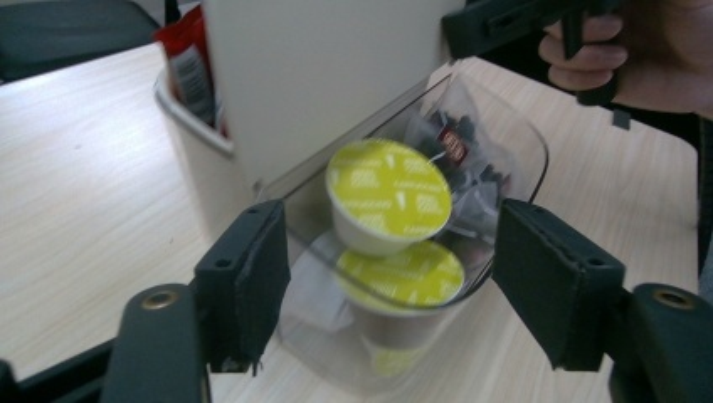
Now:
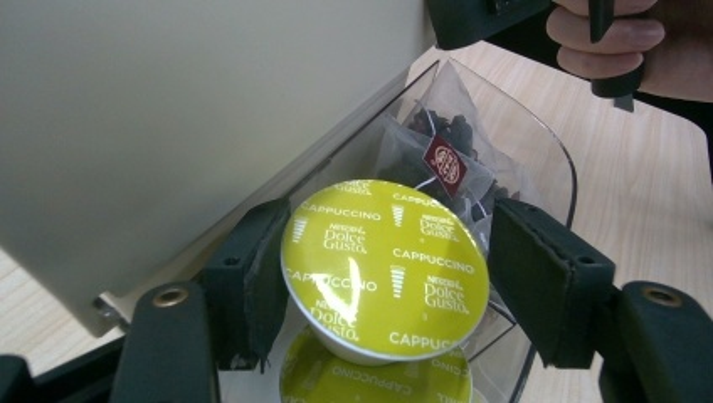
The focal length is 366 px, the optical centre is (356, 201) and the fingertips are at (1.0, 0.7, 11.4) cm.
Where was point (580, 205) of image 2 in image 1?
[574, 204]
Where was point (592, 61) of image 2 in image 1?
[573, 76]
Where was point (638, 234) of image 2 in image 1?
[623, 230]
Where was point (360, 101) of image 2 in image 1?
[392, 101]
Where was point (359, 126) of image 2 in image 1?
[392, 114]
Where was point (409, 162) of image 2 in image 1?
[427, 144]
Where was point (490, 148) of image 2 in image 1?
[488, 140]
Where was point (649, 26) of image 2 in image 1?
[616, 50]
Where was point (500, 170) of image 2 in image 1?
[495, 156]
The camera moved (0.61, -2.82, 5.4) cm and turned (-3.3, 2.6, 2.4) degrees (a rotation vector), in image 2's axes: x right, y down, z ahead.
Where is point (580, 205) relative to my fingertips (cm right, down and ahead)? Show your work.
In image 1: (574, 204)
Lens distortion: small
Corrected for the turn = (574, 204) rotated by (3.3, -2.6, -2.4) degrees = (552, 175)
Shift in y = 175 − 205 = -30 px
Pixels from centre = 175 − 201 = -26 px
Depth = (focal length × move down − pixels from centre × move ahead) / shift = (366 × (-2.82) − (-26) × 5.4) / (-30) = (-1032.12 − (-140.4)) / (-30) = -891.72 / (-30) = 29.7 cm
Right of the camera ≈ 18.4 cm
Down from the camera ≈ 0.3 cm
Offset = (right, down, depth) − fingertips = (18.4, 0.3, 29.7) − (1.0, 0.7, 11.4) = (17.4, -0.4, 18.3) cm
Between the fingers? no
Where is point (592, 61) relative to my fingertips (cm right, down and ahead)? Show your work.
In image 1: (573, 76)
Lens distortion: small
Corrected for the turn = (573, 76) rotated by (3.3, -2.6, -2.4) degrees = (550, 47)
Shift in x = 550 − 592 = -42 px
Pixels from centre = 550 − 356 = 194 px
Depth = (focal length × move right − pixels from centre × move ahead) / shift = (366 × 0.61 − 194 × 5.4) / (-42) = (223.26 − 1047.6) / (-42) = -824.34 / (-42) = 19.6 cm
Right of the camera ≈ 12.7 cm
Down from the camera ≈ -7.7 cm
Offset = (right, down, depth) − fingertips = (12.7, -7.7, 19.6) − (1.0, 0.7, 11.4) = (11.7, -8.4, 8.2) cm
Between the fingers? no
